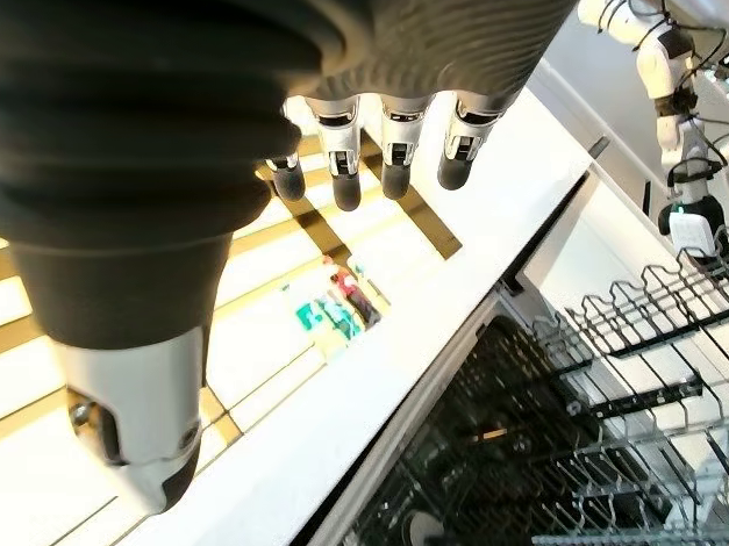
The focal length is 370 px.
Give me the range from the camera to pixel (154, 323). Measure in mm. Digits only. 57
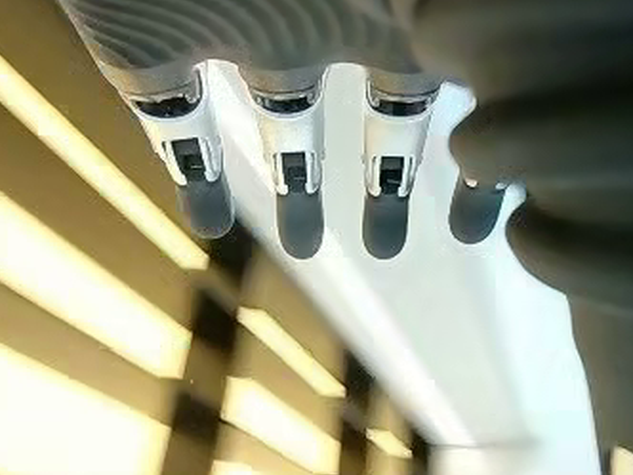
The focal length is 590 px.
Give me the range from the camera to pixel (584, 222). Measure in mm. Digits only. 61
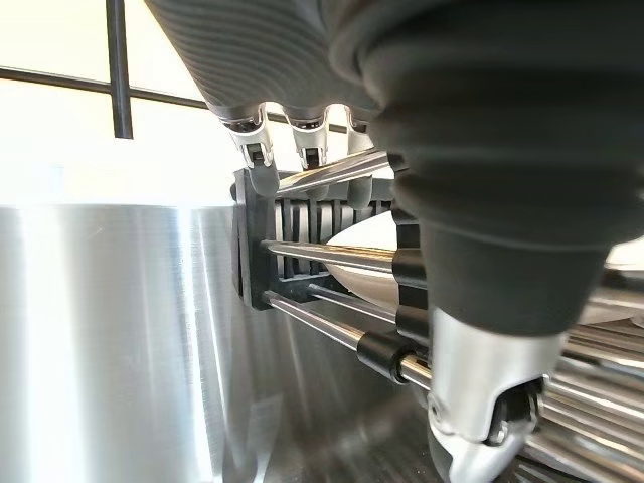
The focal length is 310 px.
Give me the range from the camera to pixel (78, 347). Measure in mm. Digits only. 120
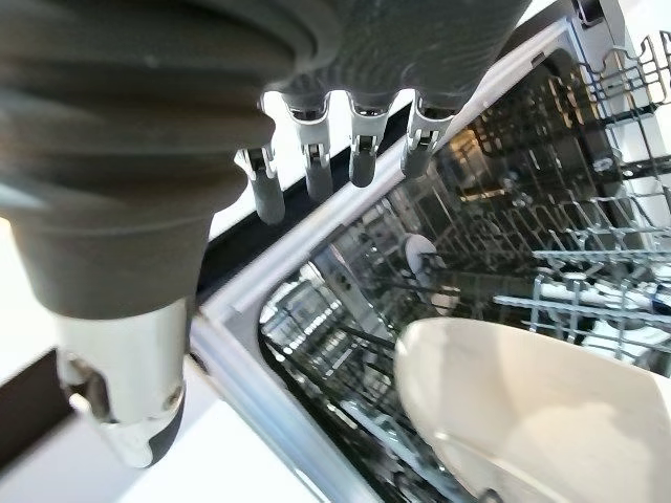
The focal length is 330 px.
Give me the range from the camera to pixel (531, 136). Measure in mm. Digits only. 477
